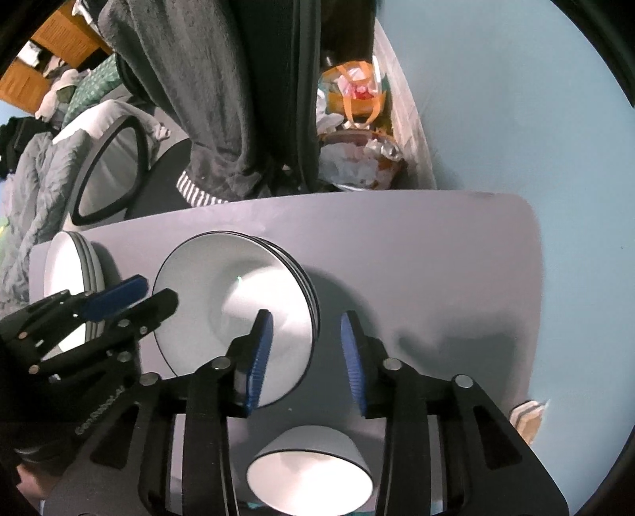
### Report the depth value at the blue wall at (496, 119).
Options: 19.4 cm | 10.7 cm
19.4 cm

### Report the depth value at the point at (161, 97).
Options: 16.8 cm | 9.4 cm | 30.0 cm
30.0 cm

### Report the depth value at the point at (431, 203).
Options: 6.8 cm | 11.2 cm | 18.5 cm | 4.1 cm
18.5 cm

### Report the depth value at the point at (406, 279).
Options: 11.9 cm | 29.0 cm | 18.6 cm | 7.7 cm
18.6 cm

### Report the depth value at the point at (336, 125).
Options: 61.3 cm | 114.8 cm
61.3 cm

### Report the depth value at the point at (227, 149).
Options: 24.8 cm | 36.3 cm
36.3 cm

